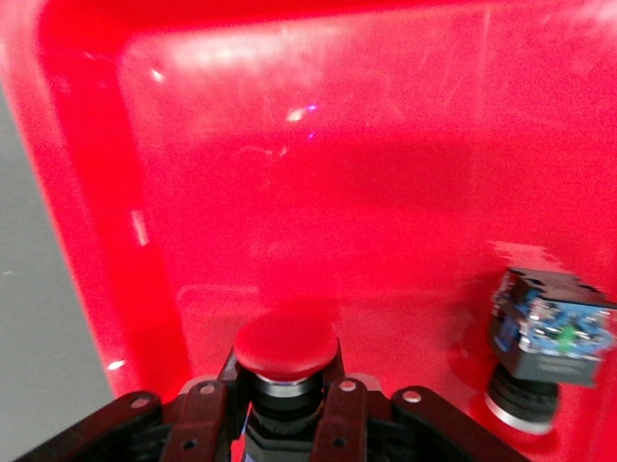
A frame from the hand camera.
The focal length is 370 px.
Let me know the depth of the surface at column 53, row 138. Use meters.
0.127 m.
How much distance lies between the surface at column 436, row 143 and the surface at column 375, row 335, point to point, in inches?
3.7 in.
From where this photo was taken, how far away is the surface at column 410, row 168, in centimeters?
15.6 cm.
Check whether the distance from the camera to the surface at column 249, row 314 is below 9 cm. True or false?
False.
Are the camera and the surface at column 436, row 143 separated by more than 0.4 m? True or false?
False.
